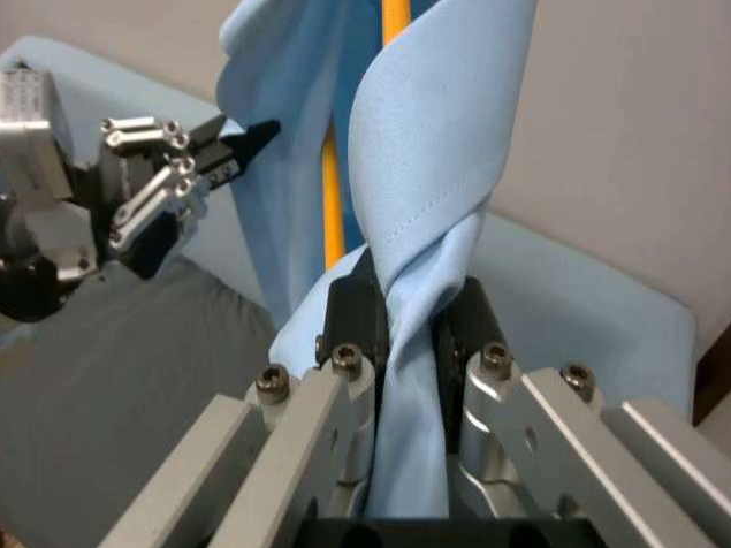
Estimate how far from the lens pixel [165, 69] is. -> 1058 mm
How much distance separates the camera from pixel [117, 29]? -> 1083 mm
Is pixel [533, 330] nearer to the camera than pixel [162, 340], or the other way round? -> Pixel [533, 330]
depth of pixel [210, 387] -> 882 mm
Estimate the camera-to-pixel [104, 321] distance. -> 975 mm
